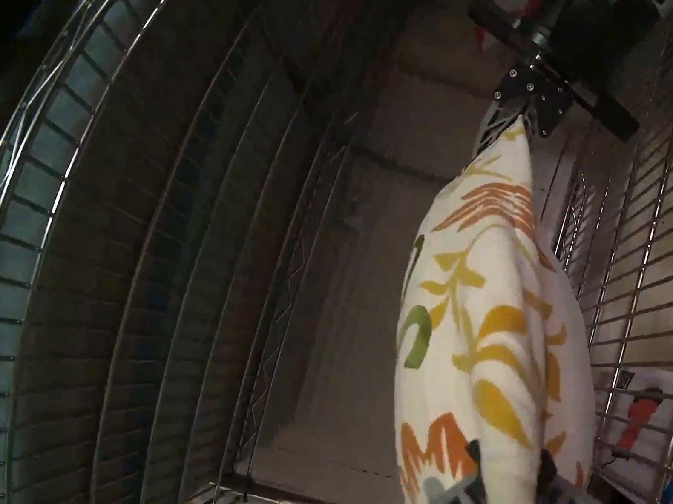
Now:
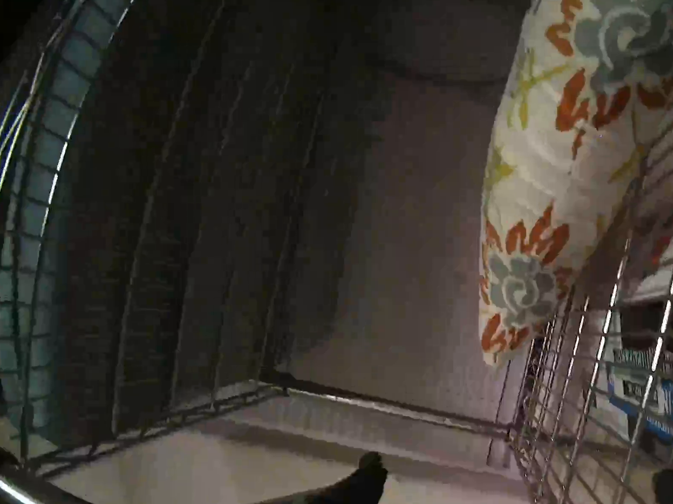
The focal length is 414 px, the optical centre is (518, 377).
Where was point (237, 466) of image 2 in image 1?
out of view
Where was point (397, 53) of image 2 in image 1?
[378, 142]
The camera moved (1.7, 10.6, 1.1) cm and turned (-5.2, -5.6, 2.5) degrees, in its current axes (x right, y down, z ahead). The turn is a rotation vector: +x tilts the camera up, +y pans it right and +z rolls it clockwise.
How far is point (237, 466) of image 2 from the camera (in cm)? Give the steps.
In image 1: out of view, so can't triangulate
Depth ≈ 62.2 cm
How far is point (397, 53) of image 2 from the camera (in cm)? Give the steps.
In image 1: (378, 142)
Lens distortion: too large to triangulate
Depth ≈ 63.2 cm
